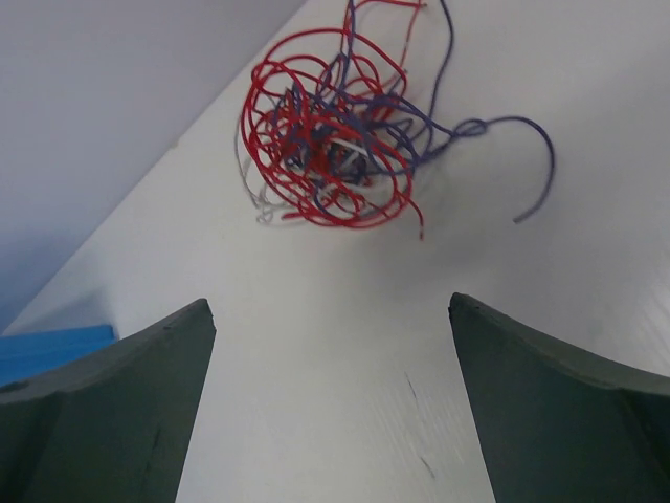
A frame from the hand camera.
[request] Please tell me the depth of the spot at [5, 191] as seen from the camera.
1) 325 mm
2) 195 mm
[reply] 1
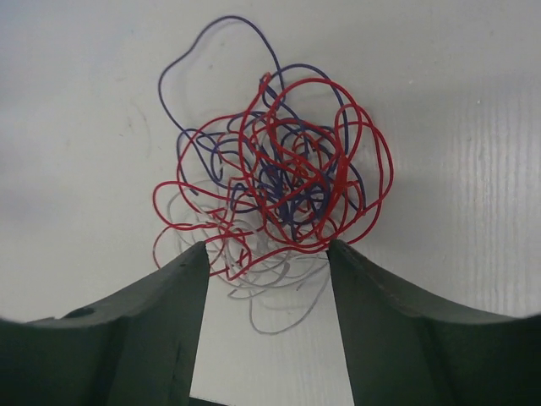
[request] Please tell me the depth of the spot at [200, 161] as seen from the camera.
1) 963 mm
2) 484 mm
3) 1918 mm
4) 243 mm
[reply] 4
